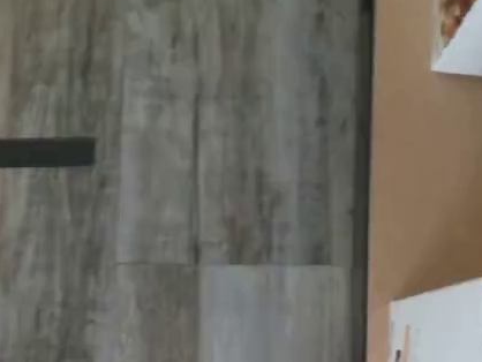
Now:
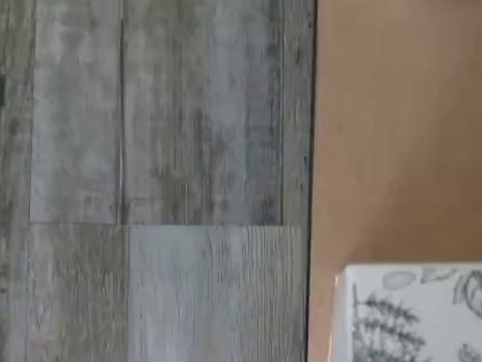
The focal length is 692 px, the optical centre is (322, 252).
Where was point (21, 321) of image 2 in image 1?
[106, 347]
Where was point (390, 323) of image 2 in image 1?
out of view
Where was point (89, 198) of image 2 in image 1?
[166, 243]
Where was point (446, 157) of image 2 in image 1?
[477, 210]
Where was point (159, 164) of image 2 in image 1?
[227, 213]
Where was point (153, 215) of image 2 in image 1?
[221, 256]
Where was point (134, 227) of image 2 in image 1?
[205, 267]
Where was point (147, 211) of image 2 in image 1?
[216, 253]
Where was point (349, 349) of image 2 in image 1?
out of view
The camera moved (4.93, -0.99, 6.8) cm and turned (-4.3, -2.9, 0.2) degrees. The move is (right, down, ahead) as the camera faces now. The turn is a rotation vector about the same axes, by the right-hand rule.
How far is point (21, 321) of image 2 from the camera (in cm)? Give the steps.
Same point in image 1: (106, 347)
Lens distortion: small
Without the rotation = (106, 347) rotated by (4.3, 2.9, -0.2) degrees = (146, 294)
Shift in x = 146 - 21 = 125 px
Pixels from centre = 146 - 322 = -176 px
Depth = (focal length * move right - pixels from centre * move ahead) / shift = (692 * 4.93 - (-176) * 6.8) / 125 = (3411.56 - (-1196.8)) / 125 = 4608.36 / 125 = 36.9 cm
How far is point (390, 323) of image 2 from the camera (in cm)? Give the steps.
Same point in image 1: out of view, so can't triangulate
Depth by eye: about 11.9 cm
